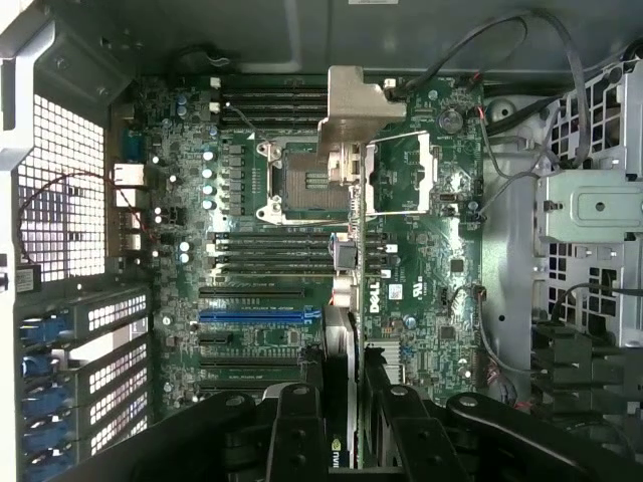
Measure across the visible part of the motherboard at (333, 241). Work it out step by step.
Real size ≈ 28.4 cm
Edge pixels: (150, 248), (480, 236)
Size in the image = √((480 − 150)² + (248 − 236)²) = 330 px
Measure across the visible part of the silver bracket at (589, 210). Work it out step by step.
Real size ≈ 4.8 cm
Edge pixels: (589, 170), (589, 242)
Size in the image = 242 − 170 = 72 px
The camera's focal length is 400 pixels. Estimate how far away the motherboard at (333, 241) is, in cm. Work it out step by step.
Distance = focal length × real size / size in the image = 400 × 28.4 / 330 = 34.4 cm
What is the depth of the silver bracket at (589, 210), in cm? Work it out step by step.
Distance = focal length × real size / size in the image = 400 × 4.8 / 72 = 26.7 cm
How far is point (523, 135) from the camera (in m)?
0.355
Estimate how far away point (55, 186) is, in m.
0.243
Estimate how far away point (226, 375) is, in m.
0.343
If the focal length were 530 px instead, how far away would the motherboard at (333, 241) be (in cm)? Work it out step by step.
Distance = focal length × real size / size in the image = 530 × 28.4 / 330 = 45.6 cm
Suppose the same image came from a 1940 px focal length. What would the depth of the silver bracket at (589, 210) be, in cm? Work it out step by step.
Distance = focal length × real size / size in the image = 1940 × 4.8 / 72 = 129.3 cm
